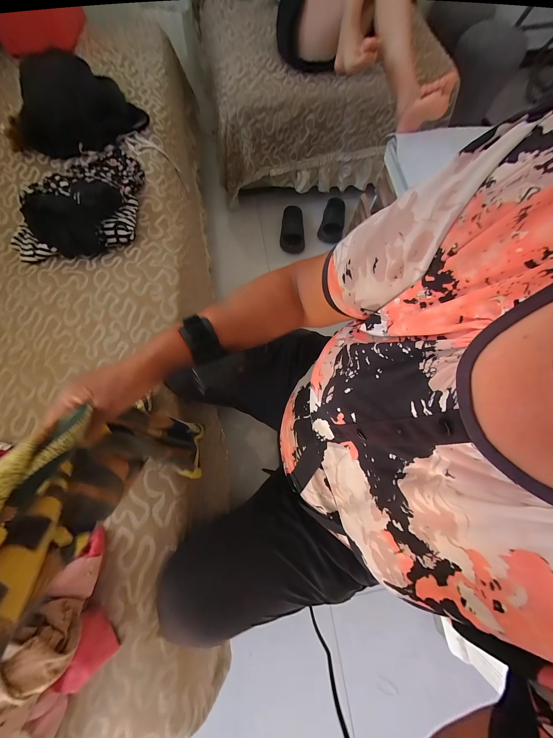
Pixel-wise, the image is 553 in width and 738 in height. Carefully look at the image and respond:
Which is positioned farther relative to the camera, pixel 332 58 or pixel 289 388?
pixel 332 58

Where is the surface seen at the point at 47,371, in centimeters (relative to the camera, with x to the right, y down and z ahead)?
(-44.9, 0.5, 46.5)

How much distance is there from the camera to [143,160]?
24.57 inches

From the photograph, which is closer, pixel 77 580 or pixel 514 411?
pixel 514 411

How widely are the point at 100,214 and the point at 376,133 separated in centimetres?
91.1

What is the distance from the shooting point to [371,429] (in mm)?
237

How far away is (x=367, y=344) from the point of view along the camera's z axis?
252 mm

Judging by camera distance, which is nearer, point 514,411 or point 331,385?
point 514,411

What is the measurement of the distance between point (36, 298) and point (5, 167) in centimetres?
42.1

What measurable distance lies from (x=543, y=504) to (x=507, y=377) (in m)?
0.075

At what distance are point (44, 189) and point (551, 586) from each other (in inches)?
34.93

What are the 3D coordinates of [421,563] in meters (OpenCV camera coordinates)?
(0.127, 0.170, 0.208)

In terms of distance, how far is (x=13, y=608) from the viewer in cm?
11.6

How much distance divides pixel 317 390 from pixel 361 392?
65mm

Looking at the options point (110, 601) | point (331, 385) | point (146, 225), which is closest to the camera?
point (331, 385)

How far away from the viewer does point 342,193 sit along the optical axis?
973 millimetres

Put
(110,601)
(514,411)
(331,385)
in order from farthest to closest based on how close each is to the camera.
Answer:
(110,601), (331,385), (514,411)

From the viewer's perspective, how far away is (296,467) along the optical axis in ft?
1.213

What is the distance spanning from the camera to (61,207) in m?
0.486

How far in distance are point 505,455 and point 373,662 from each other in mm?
1046

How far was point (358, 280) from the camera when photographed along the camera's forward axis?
0.813 feet

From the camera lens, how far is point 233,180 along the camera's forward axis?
3.040 ft

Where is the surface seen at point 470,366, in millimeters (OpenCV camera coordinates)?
(138, -2, 169)
